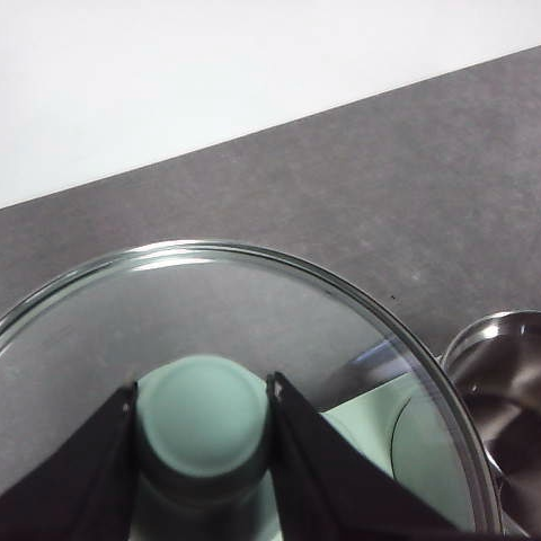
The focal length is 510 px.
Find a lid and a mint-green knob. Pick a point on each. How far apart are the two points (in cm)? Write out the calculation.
Lid: pixel (143, 309), depth ≈ 17.7 cm
Mint-green knob: pixel (201, 405), depth ≈ 10.9 cm
Difference across the image ≈ 2.5 cm
Depth difference = 17.7 - 10.9 = 6.8 cm
Straight-line distance = √(difference across the image² + depth difference²) = √(2.5² + 6.8²) = 7.2 cm
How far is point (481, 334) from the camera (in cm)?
32.3
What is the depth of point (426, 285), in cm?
52.4
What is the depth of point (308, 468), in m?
0.083
